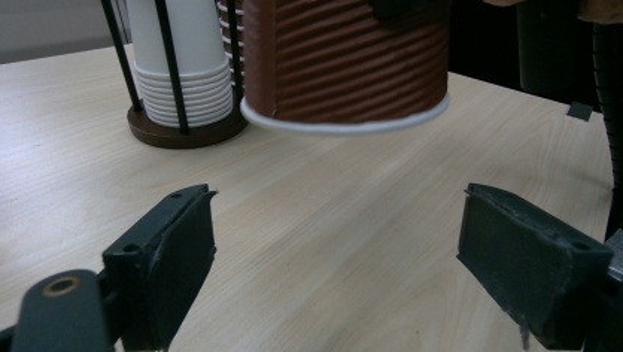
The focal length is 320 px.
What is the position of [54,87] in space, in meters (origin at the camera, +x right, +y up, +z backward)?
(-0.282, 0.097, -0.353)

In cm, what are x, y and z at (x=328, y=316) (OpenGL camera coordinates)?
(0.8, -6.9, -15.7)

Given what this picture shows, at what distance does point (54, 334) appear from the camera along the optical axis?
49 millimetres

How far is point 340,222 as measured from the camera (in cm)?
20.9

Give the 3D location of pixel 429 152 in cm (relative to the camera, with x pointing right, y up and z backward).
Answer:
(10.3, 2.0, -28.2)

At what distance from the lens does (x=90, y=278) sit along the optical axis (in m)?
0.062

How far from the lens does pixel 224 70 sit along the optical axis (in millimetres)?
267

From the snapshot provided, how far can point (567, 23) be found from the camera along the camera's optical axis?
0.531ft

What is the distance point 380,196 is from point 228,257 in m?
0.113

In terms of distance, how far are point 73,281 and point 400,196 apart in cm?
20.4

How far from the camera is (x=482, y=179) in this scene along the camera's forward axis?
0.255 metres

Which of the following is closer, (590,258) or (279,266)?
(590,258)

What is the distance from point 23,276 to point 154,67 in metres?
0.156

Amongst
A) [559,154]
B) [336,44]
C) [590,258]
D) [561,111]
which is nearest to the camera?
[590,258]

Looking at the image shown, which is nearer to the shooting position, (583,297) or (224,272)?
(583,297)

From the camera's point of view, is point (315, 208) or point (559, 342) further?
point (315, 208)

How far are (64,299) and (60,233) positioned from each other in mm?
169

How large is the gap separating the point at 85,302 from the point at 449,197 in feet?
0.746

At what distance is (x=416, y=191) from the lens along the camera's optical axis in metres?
0.238

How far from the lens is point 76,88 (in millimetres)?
353

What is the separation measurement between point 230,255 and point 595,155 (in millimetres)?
328

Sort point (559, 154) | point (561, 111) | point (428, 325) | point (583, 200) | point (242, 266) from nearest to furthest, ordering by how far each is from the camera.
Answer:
point (428, 325) < point (242, 266) < point (583, 200) < point (559, 154) < point (561, 111)

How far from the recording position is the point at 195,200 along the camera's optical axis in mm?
86
